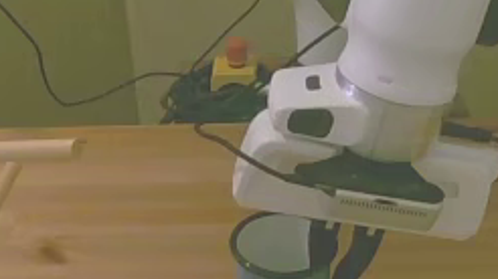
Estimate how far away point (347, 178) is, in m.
0.608
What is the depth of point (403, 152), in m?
0.563
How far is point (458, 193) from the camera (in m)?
0.612
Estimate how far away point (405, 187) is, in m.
0.611
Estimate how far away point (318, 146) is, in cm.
57.9
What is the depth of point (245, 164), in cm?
59.7
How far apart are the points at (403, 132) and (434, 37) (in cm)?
7.2
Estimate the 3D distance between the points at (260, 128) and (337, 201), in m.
0.085
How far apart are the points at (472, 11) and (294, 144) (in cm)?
15.2
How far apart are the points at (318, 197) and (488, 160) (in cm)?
13.1
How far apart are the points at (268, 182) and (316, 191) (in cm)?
3.8
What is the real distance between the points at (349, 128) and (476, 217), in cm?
14.2
